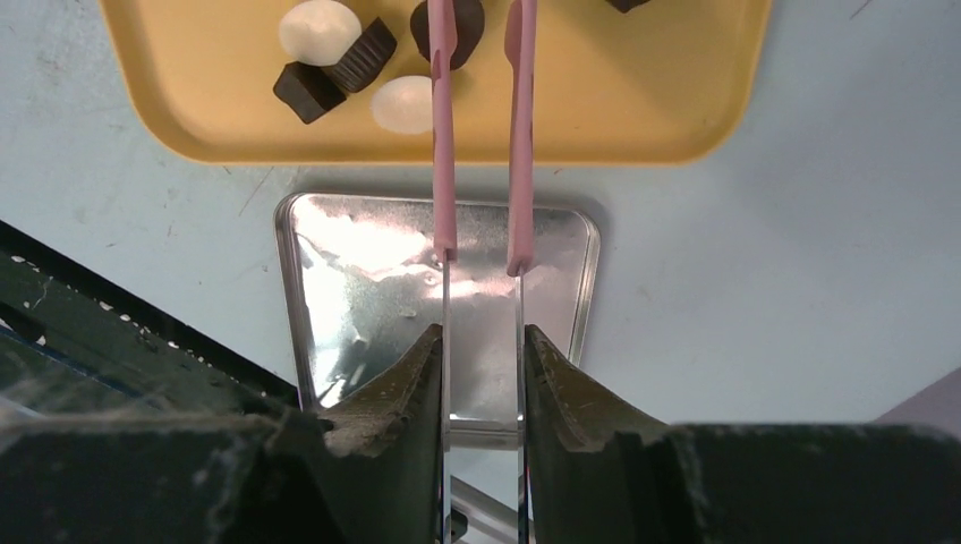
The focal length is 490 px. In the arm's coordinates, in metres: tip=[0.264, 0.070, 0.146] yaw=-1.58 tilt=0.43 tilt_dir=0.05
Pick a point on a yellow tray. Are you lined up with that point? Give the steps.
Yellow tray: pixel (635, 102)
Where the gripper would land: (490, 194)
Offset right in the image: about 0.075 m
Offset up in the image: about 0.049 m
Image right, in the arm's axes = (cos(yaw), sin(yaw)) = (cos(-1.58), sin(-1.58)) = (-0.009, -1.000)
Image up, in the arm's axes = (-sin(yaw), cos(yaw)) = (1.000, -0.009)
Move = offset right * image right + offset up * image up = 0.075 * (-0.009, -1.000) + 0.049 * (1.000, -0.009) = (0.048, -0.075) m
New position = tip + move = (0.264, 0.070) + (0.048, -0.075) = (0.312, -0.005) m
Length of the move = sqrt(0.048^2 + (-0.075)^2) = 0.089 m
Lined up (within 0.02 m)? 0.089 >= 0.02, so no
